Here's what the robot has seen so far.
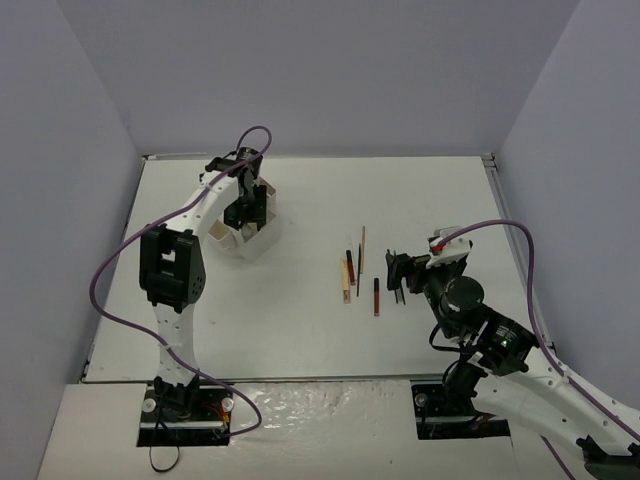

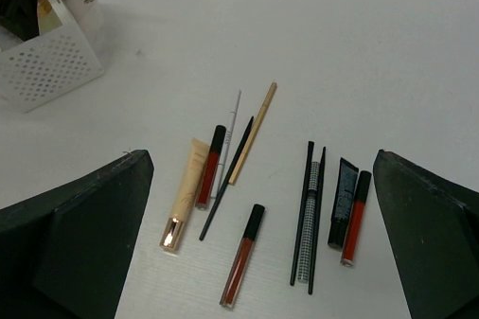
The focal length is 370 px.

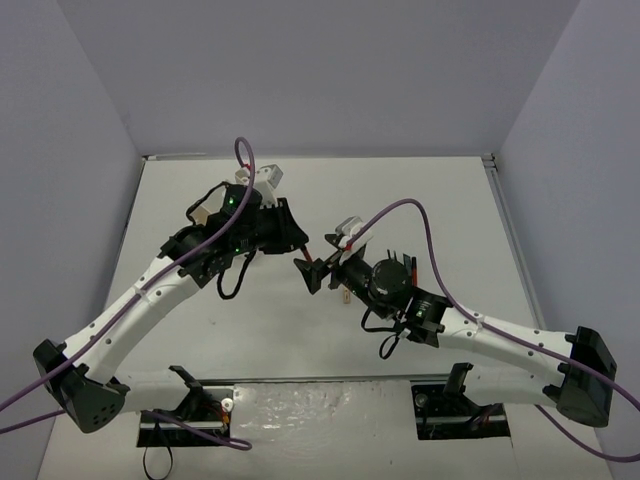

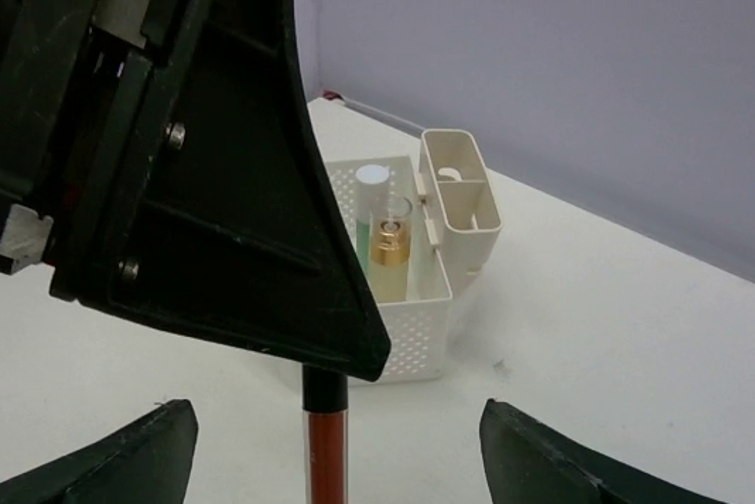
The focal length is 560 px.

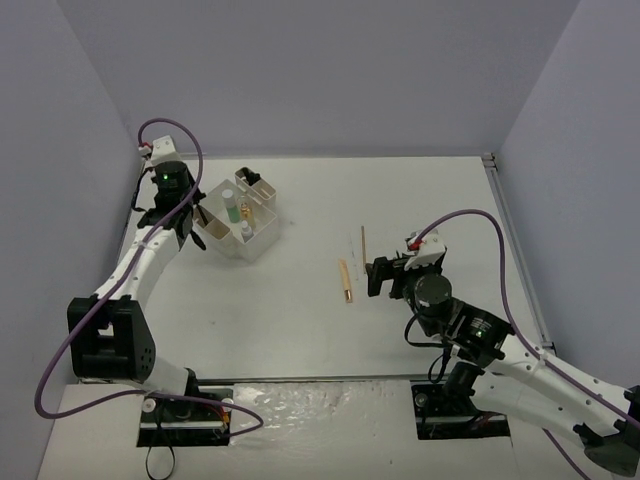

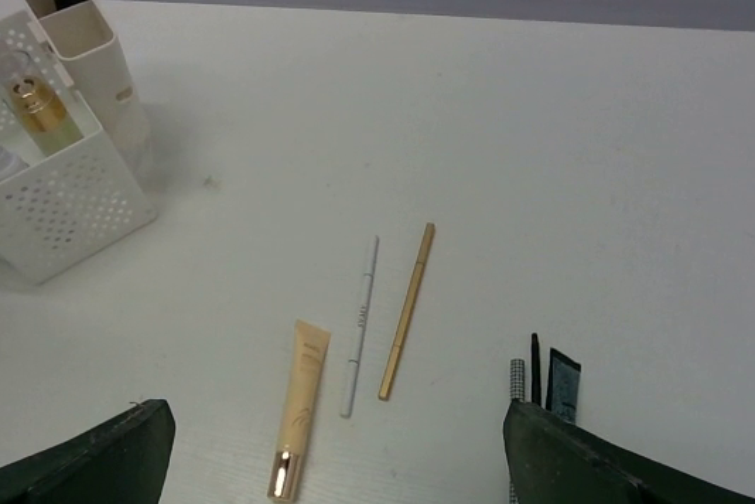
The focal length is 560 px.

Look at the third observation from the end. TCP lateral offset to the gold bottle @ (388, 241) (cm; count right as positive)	4.3
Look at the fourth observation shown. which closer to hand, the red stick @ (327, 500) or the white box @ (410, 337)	red stick
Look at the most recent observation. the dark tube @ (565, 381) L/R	right
